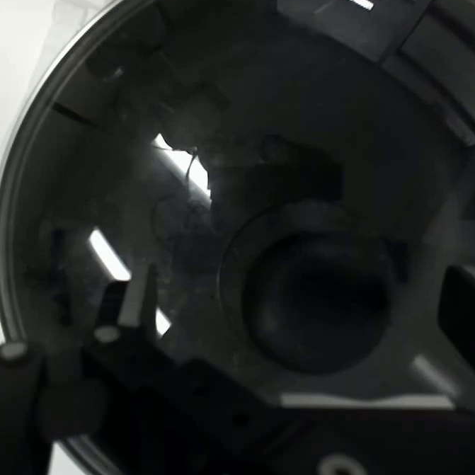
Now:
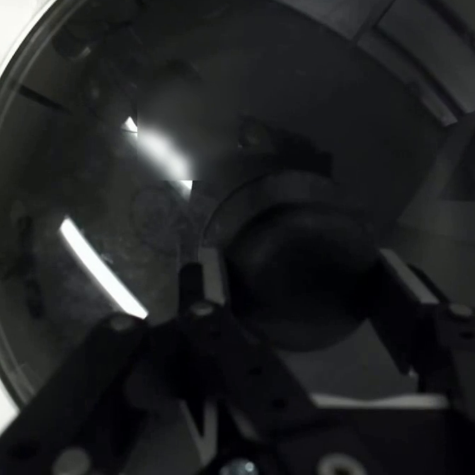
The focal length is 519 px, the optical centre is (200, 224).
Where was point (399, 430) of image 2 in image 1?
on the gripper
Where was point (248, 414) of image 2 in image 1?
on the gripper
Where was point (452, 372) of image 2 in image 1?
on the gripper
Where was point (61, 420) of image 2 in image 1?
on the gripper
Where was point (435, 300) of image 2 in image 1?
on the gripper
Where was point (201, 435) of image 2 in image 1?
on the gripper
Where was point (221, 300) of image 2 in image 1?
on the gripper
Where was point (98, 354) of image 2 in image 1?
on the gripper
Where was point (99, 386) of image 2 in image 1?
on the gripper
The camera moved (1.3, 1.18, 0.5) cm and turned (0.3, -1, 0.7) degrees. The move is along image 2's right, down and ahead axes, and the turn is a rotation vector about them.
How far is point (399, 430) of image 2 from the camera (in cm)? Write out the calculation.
In image 1: it moves with the camera, so can't triangulate
Depth by eye ≈ 9.1 cm
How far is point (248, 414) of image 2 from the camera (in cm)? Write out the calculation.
In image 1: it moves with the camera, so can't triangulate
Depth by eye ≈ 8.7 cm
